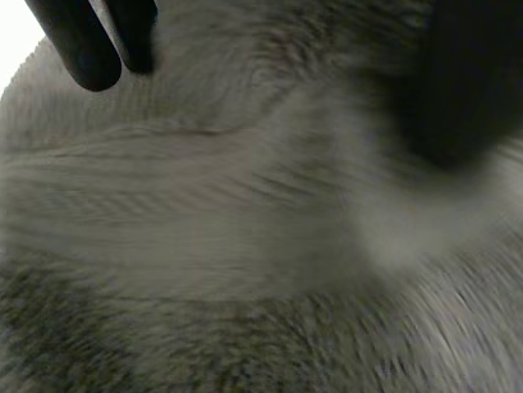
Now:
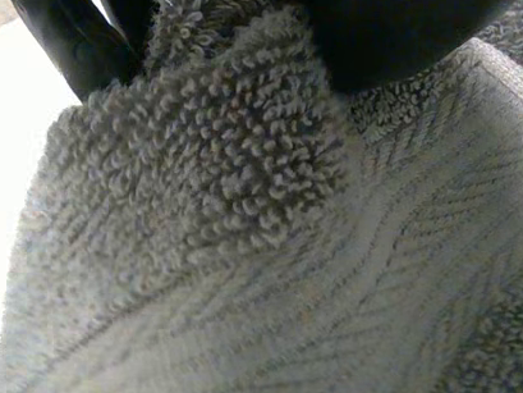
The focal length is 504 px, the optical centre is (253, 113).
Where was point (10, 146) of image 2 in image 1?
out of view
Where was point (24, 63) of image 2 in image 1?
out of view
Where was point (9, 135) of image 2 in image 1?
out of view
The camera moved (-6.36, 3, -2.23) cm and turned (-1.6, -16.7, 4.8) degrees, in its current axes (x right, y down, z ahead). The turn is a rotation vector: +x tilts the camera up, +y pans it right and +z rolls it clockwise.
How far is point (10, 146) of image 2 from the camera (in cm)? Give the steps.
Match in image 1: out of view, so can't triangulate
Depth by eye ~ 50.2 cm
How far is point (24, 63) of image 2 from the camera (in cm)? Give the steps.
Match in image 1: out of view, so can't triangulate
Depth by eye ~ 59.0 cm
